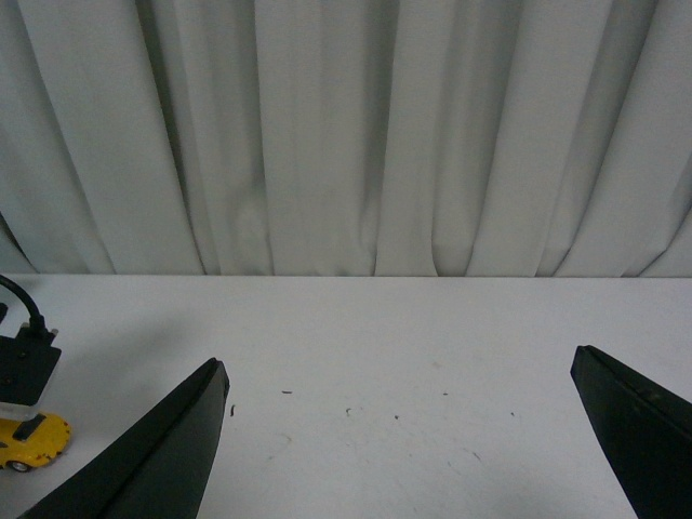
> Give the two-axis move, ignoring depth, that centers the gripper on the beetle toy at <31, 438>. A rough figure will do.
left by 262 mm, down by 223 mm
> What's the approach-axis offset to the beetle toy at <31, 438> from the fingertips? A rough figure will do.
roughly 150 mm
